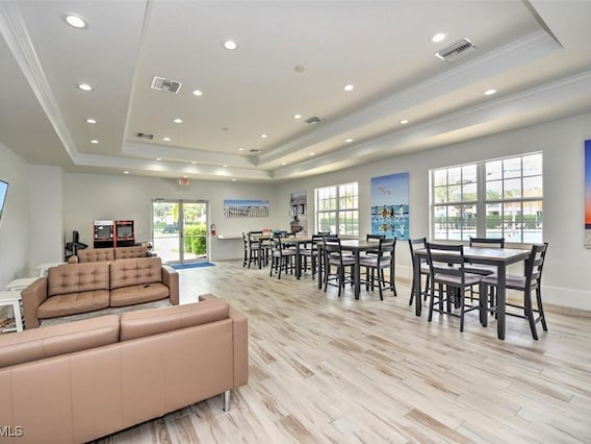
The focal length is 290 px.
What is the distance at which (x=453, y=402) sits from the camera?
7.30 feet

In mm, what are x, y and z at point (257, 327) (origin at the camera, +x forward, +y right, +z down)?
(3693, -502, 1374)

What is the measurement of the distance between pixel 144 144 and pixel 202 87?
389cm

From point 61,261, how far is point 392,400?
7.68 meters

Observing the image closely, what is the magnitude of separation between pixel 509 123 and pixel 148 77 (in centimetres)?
538

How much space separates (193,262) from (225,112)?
5968 millimetres

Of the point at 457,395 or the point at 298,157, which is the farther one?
the point at 298,157

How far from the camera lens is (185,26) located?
275 centimetres

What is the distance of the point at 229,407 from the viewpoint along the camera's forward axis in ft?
7.02

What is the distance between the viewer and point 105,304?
353 cm

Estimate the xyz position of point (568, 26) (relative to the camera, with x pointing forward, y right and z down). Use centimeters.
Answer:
(270, 247, -177)

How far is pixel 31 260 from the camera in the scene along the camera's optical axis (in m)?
6.26

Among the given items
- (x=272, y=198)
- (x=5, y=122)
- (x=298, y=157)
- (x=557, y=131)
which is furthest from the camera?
(x=272, y=198)

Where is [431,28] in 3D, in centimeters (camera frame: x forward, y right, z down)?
(293, 136, -194)

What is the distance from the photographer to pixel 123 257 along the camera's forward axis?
5.81 metres

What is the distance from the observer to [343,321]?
3.92 meters

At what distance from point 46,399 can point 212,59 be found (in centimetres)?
345

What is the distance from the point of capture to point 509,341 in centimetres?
330

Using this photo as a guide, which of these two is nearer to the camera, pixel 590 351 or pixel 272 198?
pixel 590 351

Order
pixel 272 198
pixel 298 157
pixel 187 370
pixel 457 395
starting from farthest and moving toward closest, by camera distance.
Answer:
pixel 272 198 > pixel 298 157 > pixel 457 395 > pixel 187 370

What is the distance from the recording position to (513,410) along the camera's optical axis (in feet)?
7.08

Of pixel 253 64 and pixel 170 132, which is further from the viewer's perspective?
pixel 170 132

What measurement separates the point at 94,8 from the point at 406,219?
627cm
